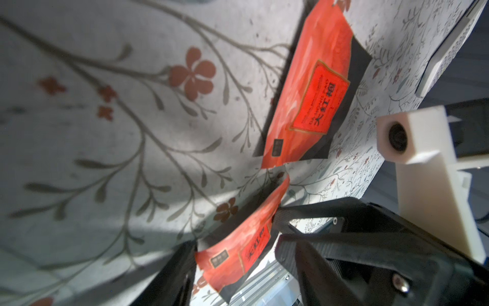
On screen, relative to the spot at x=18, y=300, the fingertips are higher.
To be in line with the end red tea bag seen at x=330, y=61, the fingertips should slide 48 mm to the right.
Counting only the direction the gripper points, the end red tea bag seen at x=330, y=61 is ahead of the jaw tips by 46 mm.
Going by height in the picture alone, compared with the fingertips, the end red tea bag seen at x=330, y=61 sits higher.
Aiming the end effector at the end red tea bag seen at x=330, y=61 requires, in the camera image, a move up.
